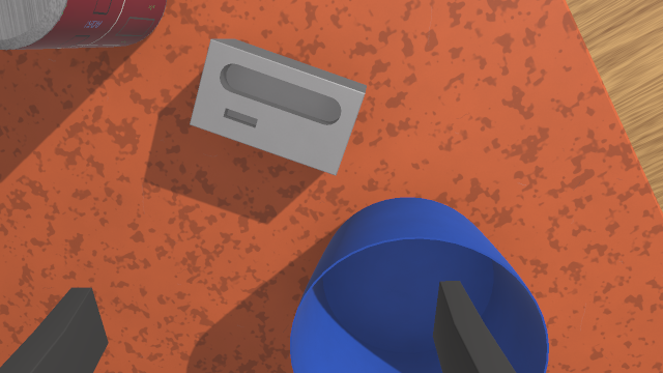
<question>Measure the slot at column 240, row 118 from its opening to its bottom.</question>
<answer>0.7 centimeters</answer>
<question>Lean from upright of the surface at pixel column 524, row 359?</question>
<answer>4 degrees</answer>
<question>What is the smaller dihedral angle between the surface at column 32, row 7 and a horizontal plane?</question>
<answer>0 degrees</answer>
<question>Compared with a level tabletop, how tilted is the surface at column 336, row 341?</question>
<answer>84 degrees</answer>
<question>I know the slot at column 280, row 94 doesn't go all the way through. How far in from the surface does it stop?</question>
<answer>1.2 centimeters</answer>
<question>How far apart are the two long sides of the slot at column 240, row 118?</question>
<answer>0.5 centimeters</answer>
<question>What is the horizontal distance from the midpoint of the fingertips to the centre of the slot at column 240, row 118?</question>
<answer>5.7 centimeters</answer>
